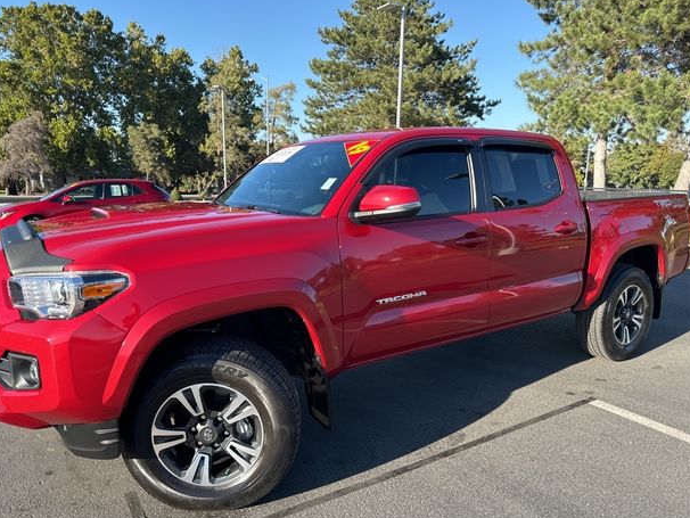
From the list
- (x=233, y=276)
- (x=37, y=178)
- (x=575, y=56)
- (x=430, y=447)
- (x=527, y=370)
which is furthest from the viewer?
(x=37, y=178)

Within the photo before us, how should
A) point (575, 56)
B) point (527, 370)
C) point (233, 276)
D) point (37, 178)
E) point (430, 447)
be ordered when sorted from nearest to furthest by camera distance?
point (233, 276), point (430, 447), point (527, 370), point (575, 56), point (37, 178)

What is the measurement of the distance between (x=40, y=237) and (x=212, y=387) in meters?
1.09

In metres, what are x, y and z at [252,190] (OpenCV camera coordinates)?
(-0.65, -0.48, 3.76)

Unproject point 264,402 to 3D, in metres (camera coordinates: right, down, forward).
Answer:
(-0.38, 0.68, 2.54)

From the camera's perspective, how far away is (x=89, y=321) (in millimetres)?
2178

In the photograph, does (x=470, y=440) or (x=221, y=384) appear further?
(x=470, y=440)

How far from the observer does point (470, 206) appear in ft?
11.6

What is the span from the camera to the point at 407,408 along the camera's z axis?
382 cm

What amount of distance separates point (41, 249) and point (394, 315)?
1822mm

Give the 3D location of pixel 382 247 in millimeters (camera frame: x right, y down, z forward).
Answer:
(204, -63, 2987)

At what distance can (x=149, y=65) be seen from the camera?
50.2 meters

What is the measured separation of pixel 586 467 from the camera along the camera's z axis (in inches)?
119

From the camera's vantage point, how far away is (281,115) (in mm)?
60851

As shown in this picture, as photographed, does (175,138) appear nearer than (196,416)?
No

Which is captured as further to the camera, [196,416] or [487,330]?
[487,330]

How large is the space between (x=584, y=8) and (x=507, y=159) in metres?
19.4

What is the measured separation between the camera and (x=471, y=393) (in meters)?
4.07

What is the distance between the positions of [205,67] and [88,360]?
195ft

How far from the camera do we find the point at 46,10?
147ft

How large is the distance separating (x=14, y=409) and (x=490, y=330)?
9.31 ft

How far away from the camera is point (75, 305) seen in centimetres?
219

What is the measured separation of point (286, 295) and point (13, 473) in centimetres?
186
